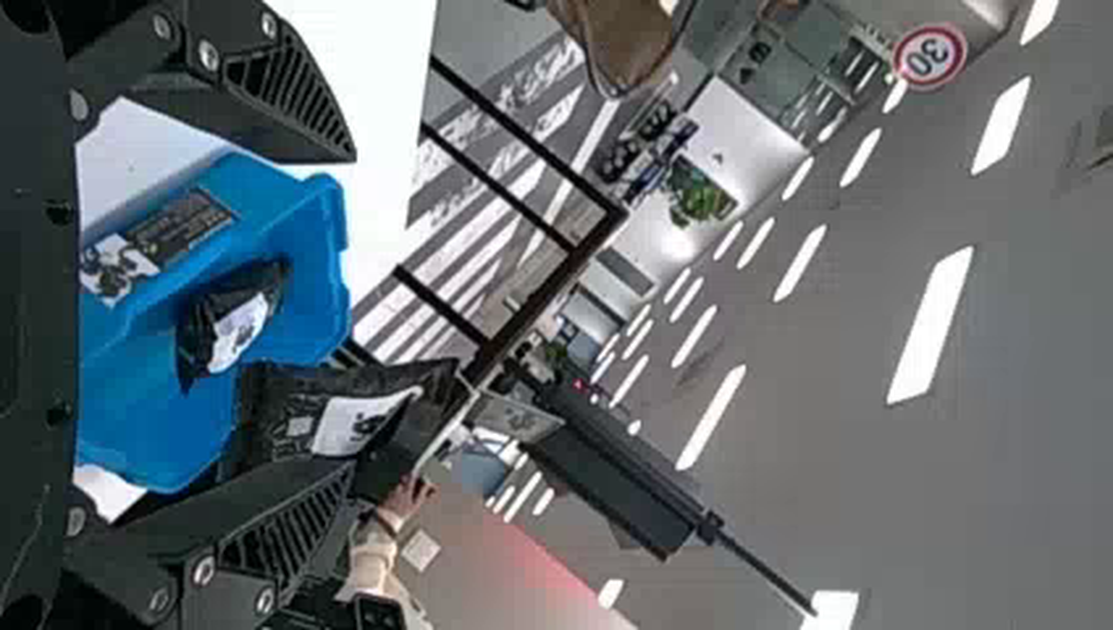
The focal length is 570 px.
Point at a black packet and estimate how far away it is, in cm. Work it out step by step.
Location: (227, 316)
Endpoints: (178, 373), (274, 261)
Size in the image = sqrt((274 - 178)^2 + (373 - 261)^2) = 148 px
Real size: about 12.3 cm
Distance from the camera = focal length * real size / size in the image = 570 * 12.3 / 148 = 47.4 cm
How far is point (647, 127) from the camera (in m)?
8.328
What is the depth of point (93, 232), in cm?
35.0
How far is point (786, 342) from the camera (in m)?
5.239
